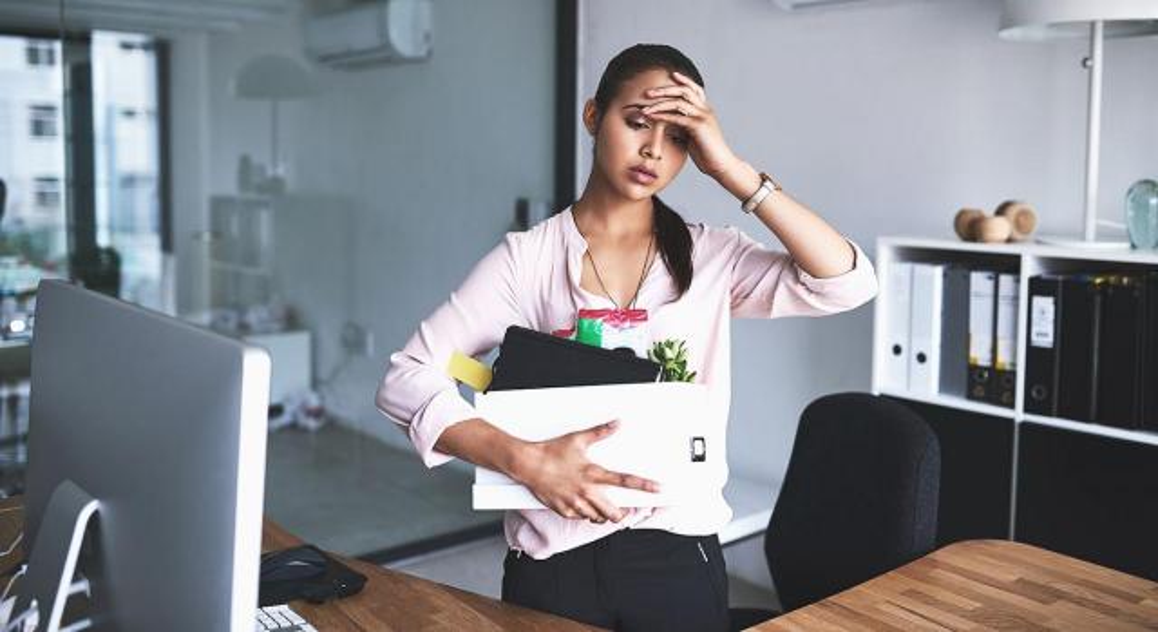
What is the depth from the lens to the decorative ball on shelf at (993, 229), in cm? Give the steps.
Edges: (975, 229), (1012, 229)
Real span across the line of sight ≈ 8.7 cm
Span in the image = 1012 - 975 = 37 px
Focal length ≈ 1160 px
Distance from the camera = focal length · real span / span in the image = 1160 · 8.7 / 37 = 272.8 cm
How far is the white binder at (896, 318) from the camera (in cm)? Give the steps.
Edges: (897, 262), (892, 390)
Real span across the line of sight ≈ 32.6 cm
Span in the image = √((897 - 892)² + (390 - 262)²) = 128 px
Distance from the camera = focal length · real span / span in the image = 1160 · 32.6 / 128 = 295.4 cm
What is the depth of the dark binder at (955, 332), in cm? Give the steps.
Edges: (957, 268), (952, 395)
Real span across the line of sight ≈ 31.3 cm
Span in the image = √((957 - 952)² + (395 - 268)²) = 127 px
Distance from the camera = focal length · real span / span in the image = 1160 · 31.3 / 127 = 285.9 cm
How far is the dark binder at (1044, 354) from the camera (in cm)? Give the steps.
Edges: (1043, 276), (1041, 414)
Real span across the line of sight ≈ 31.4 cm
Span in the image = √((1043 - 1041)² + (414 - 276)²) = 138 px
Distance from the camera = focal length · real span / span in the image = 1160 · 31.4 / 138 = 263.9 cm
